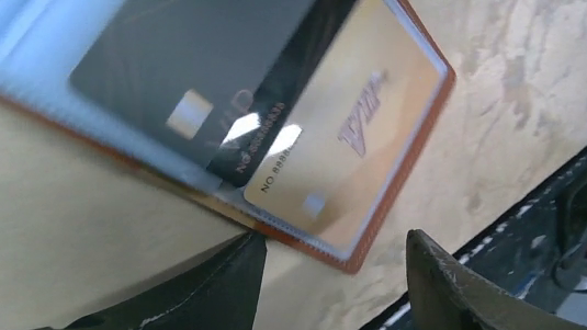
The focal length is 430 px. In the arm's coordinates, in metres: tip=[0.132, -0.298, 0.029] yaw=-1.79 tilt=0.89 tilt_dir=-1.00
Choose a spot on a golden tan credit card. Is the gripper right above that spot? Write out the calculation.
Golden tan credit card: pixel (323, 178)
Going straight down, the gripper lands at: (305, 226)
Gap right in the image ≈ 0.006 m
Gap up in the image ≈ 0.018 m
Image right, in the arm's axes = (cos(yaw), sin(yaw)) = (cos(-1.79), sin(-1.79)) = (-0.217, -0.976)
Image up, in the arm's axes = (-sin(yaw), cos(yaw)) = (0.976, -0.217)
Move = gap right × image right + gap up × image up = 0.006 × (-0.217, -0.976) + 0.018 × (0.976, -0.217) = (0.016, -0.010) m
Goal = tip + move = (0.132, -0.298) + (0.016, -0.010) = (0.148, -0.308) m
Length of the move = √(0.016² + (-0.010)²) = 0.019 m
Lined up (within 0.02 m)? 0.019 < 0.02, so yes
